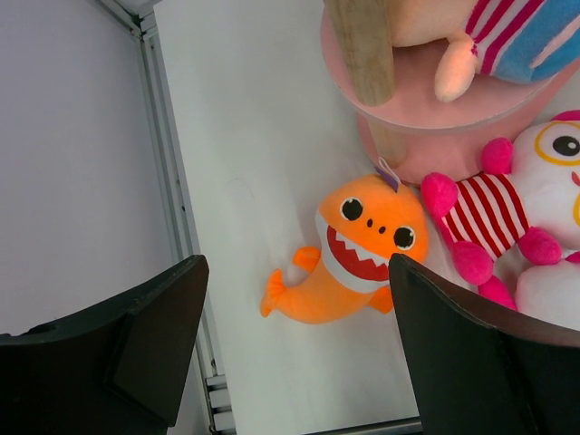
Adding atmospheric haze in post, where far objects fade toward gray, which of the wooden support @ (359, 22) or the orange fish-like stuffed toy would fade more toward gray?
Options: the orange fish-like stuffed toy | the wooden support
the orange fish-like stuffed toy
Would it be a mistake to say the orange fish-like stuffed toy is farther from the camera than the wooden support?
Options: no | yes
no
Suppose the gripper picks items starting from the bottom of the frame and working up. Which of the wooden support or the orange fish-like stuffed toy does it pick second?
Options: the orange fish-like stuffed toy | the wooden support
the wooden support
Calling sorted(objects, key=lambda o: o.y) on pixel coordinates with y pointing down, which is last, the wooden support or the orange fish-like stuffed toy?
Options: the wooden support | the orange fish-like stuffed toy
the orange fish-like stuffed toy
